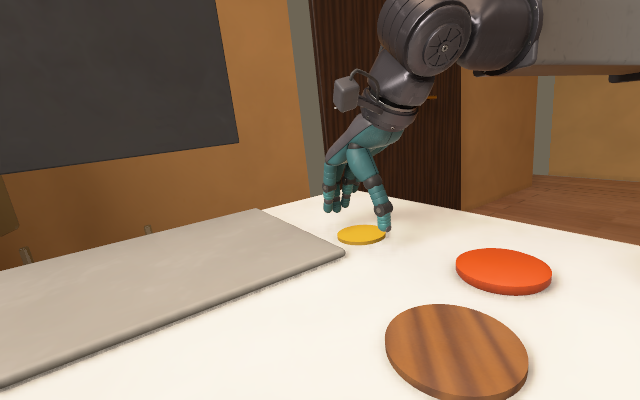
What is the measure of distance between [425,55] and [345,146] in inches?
5.53

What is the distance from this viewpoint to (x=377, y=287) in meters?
0.31

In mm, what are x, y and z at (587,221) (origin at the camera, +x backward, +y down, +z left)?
(-2348, 161, -2009)

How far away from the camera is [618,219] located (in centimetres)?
232.1

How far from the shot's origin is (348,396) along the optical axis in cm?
19.0

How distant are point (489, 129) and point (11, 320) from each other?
325.6cm

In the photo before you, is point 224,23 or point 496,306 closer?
point 496,306

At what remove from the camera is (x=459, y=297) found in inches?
10.84

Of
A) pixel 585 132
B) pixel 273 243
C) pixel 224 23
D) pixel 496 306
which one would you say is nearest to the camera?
pixel 496 306

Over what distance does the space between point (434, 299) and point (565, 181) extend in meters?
4.16

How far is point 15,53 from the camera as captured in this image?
0.42 metres

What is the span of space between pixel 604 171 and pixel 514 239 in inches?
163.92

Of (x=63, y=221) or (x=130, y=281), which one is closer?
(x=130, y=281)

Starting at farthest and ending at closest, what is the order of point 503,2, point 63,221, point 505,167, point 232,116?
point 505,167 > point 63,221 > point 232,116 > point 503,2

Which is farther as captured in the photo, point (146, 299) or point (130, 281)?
point (130, 281)

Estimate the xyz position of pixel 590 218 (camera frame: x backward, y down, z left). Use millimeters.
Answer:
(-2397, 142, -2074)

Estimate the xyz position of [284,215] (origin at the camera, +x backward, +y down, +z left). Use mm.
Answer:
(-588, 29, 67)

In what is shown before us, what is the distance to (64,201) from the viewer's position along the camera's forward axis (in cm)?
130.9

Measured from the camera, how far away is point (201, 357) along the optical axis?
0.24 m

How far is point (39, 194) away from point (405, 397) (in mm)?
1608

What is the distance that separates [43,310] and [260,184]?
1463 mm

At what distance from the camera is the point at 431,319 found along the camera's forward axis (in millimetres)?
242

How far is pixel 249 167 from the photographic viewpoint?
5.619 feet
